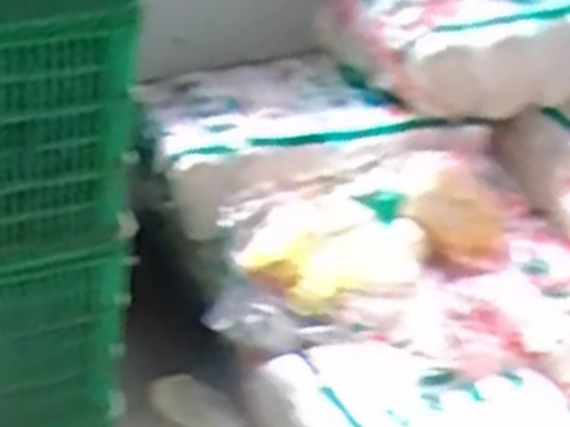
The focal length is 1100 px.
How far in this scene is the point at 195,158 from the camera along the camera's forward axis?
1419 mm

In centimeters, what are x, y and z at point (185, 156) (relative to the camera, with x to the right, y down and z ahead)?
(-12.8, -7.2, 141.7)

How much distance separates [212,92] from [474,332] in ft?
1.498

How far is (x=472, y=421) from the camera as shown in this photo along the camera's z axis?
137.8cm

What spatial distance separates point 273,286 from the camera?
1.454 meters

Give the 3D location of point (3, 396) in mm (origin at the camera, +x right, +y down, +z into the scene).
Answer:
(-328, 213, 1249)

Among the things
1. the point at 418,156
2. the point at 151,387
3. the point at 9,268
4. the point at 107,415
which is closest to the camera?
the point at 9,268

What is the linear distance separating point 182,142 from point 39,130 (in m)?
0.451

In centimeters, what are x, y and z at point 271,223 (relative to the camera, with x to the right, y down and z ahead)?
(-1.8, 1.4, 145.8)

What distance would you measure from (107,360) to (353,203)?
0.388m

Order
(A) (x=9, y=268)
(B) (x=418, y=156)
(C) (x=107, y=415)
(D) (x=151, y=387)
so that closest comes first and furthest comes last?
(A) (x=9, y=268) < (C) (x=107, y=415) < (B) (x=418, y=156) < (D) (x=151, y=387)

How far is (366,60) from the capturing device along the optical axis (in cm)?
149.1

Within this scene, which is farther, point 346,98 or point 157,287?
point 157,287

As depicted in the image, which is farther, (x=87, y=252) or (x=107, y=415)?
(x=107, y=415)

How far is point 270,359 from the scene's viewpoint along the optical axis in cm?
152.1

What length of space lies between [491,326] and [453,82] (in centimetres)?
31.1

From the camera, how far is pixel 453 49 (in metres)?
1.394

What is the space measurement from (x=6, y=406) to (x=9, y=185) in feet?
1.086

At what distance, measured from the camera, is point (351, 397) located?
4.630ft

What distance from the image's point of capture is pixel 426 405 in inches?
55.03

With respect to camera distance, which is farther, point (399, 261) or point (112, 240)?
point (399, 261)

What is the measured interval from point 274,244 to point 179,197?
0.466ft

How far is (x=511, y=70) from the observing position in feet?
4.841
